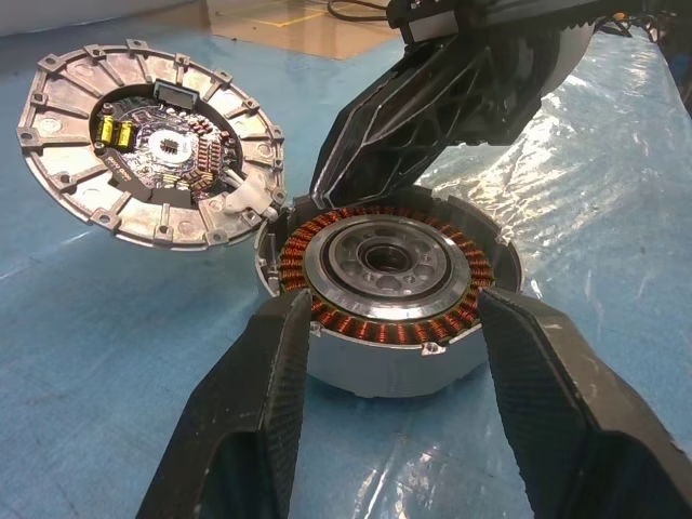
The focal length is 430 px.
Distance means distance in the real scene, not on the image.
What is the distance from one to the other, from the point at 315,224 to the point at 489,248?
6.9 centimetres

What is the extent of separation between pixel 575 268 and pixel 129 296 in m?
0.21

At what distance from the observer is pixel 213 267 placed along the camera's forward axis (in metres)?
0.20

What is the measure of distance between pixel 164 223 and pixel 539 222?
0.658ft

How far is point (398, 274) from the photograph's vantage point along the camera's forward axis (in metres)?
0.15

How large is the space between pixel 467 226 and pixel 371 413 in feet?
0.27

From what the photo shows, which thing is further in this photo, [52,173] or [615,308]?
[615,308]

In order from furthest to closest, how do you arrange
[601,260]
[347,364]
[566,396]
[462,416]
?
[601,260] > [462,416] > [347,364] > [566,396]

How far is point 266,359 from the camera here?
0.07 meters

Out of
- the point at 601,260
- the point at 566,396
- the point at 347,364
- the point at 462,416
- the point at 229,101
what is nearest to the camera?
the point at 566,396

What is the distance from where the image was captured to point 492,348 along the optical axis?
0.10m

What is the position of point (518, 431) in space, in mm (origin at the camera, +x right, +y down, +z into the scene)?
(33, 33, 81)

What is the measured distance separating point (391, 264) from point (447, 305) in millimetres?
31

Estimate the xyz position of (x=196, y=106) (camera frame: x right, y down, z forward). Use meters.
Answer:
(-0.062, -0.065, 0.174)

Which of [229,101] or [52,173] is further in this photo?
[229,101]

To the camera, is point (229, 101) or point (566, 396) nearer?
point (566, 396)

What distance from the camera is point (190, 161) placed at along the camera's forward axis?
0.526 ft

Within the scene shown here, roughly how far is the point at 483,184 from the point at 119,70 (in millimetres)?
208

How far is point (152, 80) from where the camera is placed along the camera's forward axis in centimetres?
16.3

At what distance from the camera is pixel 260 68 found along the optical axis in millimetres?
440

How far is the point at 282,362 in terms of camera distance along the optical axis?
0.242 ft

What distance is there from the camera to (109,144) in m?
0.15

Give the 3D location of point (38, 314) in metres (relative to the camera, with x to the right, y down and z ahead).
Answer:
(-0.127, 0.021, 0.172)
